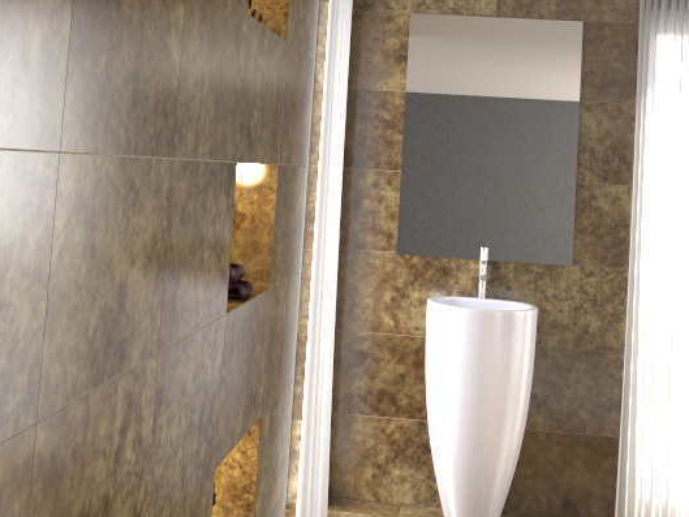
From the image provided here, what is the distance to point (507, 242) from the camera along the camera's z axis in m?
4.98

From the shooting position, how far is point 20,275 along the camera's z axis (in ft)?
4.71

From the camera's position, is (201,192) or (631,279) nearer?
(201,192)

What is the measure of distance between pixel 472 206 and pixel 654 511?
1.47 metres

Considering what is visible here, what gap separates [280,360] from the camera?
3.60 metres

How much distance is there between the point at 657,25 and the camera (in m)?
4.84

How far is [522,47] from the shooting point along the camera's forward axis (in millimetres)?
4909

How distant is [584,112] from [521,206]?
496 mm

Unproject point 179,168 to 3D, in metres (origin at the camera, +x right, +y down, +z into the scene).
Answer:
(-0.32, -0.17, 2.15)

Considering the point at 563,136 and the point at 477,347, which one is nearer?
the point at 477,347

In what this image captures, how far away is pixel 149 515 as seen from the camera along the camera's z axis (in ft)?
7.16

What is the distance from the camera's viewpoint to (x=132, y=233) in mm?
1894

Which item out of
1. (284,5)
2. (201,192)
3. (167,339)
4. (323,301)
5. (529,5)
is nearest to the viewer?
(167,339)

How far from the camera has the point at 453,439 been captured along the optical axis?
4.68m

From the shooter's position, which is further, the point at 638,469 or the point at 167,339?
the point at 638,469

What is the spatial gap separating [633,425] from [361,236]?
4.59 feet

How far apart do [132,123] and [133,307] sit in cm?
32

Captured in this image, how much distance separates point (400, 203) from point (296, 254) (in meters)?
1.35

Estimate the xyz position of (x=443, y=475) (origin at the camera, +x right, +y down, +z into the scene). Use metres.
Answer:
(0.40, 0.86, 4.77)

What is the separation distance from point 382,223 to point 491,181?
519 mm

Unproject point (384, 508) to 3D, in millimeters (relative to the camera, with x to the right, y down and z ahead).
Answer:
(173, 1040, 5036)

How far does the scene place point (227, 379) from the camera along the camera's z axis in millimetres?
2794

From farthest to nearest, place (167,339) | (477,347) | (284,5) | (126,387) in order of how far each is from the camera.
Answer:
1. (477,347)
2. (284,5)
3. (167,339)
4. (126,387)
